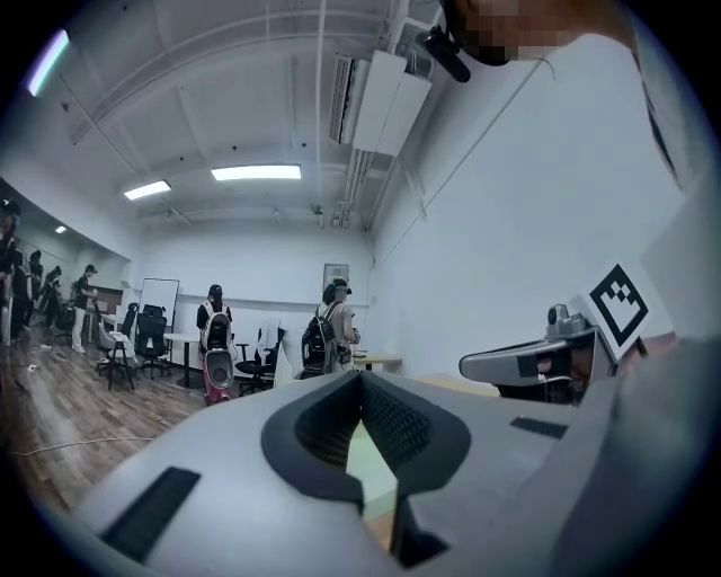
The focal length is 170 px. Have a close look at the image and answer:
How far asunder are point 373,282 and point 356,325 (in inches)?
33.35

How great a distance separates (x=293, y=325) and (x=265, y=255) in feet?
4.701

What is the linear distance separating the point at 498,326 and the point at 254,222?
13.150ft

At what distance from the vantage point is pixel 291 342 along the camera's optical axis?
2.831 m

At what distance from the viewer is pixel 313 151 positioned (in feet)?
6.764

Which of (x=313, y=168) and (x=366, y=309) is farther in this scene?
(x=366, y=309)

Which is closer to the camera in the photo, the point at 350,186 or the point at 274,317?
the point at 350,186

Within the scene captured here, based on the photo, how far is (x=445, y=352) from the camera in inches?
44.97

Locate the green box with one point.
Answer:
(367, 464)

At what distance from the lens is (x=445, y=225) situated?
48.29 inches

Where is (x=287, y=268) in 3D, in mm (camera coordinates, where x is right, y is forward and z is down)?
(-1343, 3027, -363)

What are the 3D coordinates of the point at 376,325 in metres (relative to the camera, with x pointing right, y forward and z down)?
(0.278, 2.773, 0.612)

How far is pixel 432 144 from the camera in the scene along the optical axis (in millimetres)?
1340

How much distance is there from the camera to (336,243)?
10.833 ft

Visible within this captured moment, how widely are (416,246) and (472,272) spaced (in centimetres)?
81.9

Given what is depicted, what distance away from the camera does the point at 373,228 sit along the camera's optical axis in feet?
10.841

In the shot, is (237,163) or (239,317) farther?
(239,317)

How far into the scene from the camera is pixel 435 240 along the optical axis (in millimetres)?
1360
